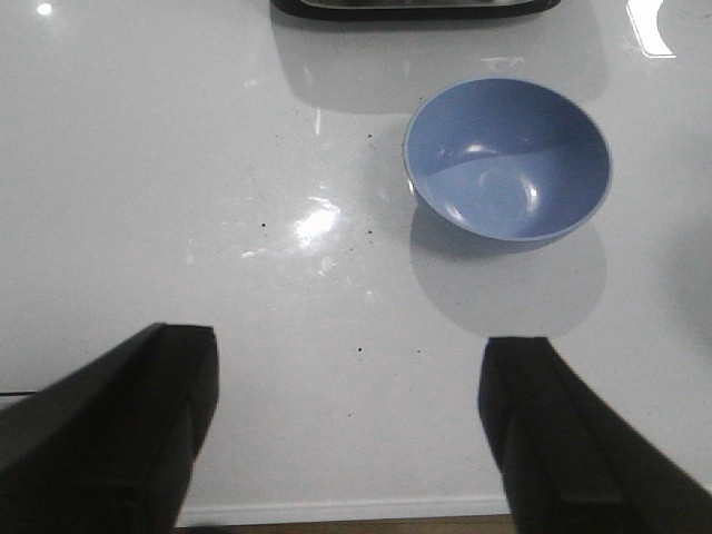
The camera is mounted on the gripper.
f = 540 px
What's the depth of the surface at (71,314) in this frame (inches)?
14.3
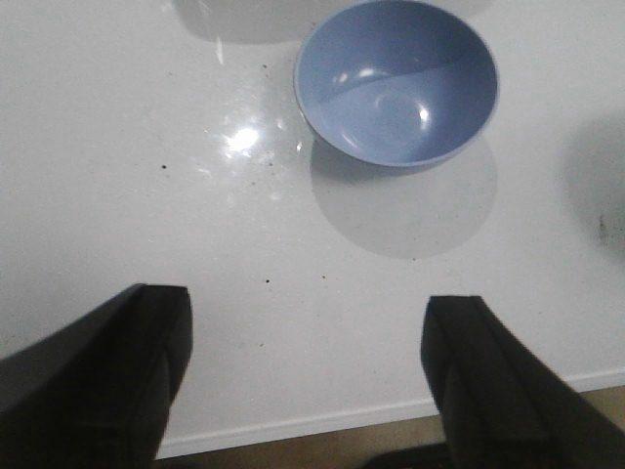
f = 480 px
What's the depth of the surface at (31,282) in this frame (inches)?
12.5
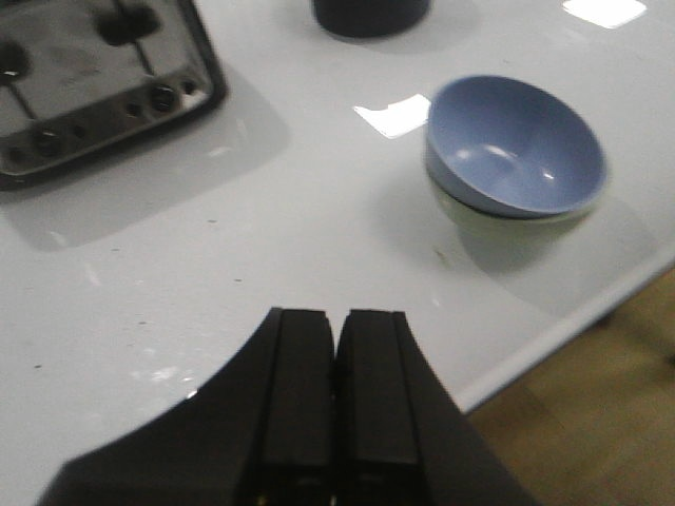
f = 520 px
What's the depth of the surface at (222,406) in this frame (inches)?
3.0
